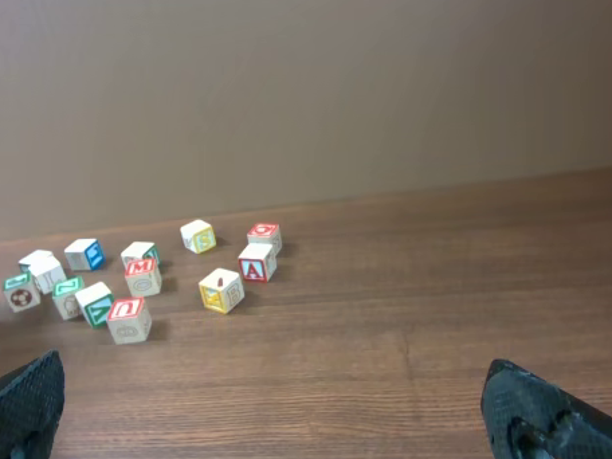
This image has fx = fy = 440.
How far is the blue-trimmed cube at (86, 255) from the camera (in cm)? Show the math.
Physical size ≈ 4.7 cm
Opposite edges: (65, 255), (105, 255)
Size in pixels = 105 - 65 = 40 px
Distance = focal length * physical size / size in pixels = 440 * 4.7 / 40 = 51.7 cm
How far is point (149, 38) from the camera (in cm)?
54.3
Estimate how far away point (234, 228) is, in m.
0.591
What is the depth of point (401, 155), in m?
0.594
